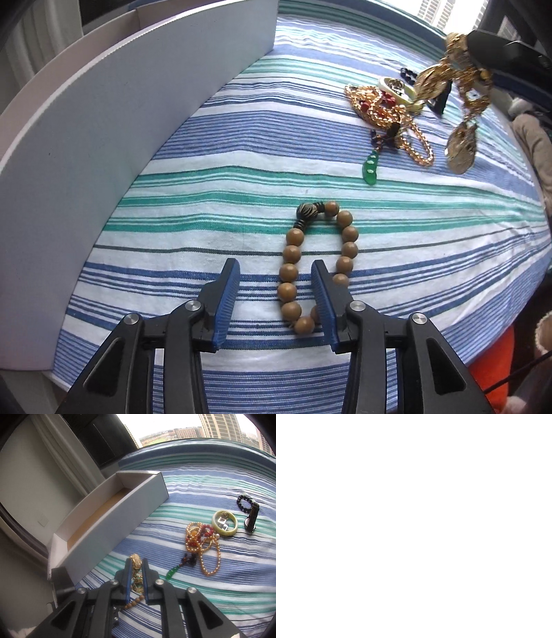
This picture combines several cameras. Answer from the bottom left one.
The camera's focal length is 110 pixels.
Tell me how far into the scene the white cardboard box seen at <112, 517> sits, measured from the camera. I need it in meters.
roughly 0.216 meters

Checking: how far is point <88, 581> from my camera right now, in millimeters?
roughly 229 millimeters

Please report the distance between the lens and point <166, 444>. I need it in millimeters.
roughly 414 millimeters

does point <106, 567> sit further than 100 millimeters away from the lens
yes

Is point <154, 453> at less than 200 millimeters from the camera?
no

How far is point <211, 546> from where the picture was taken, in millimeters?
roughly 159 millimeters

